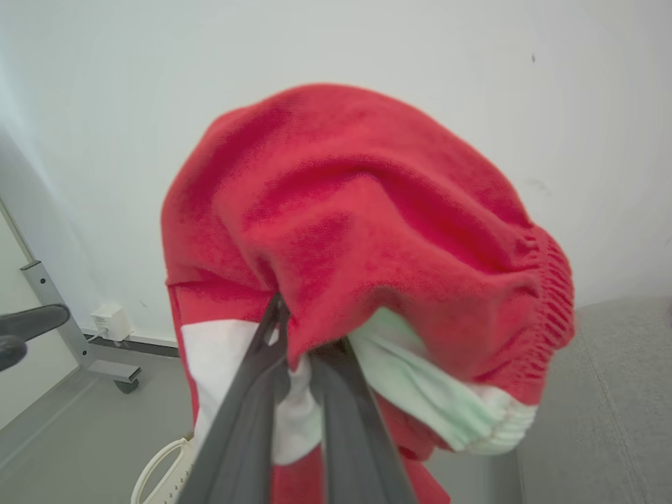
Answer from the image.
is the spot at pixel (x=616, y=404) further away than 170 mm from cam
Yes
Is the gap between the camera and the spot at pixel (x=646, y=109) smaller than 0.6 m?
Yes
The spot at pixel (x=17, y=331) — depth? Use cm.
14.6 cm
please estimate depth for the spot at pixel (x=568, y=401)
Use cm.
33.3 cm
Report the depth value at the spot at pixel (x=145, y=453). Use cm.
65.9 cm
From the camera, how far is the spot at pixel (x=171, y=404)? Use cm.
77.9 cm
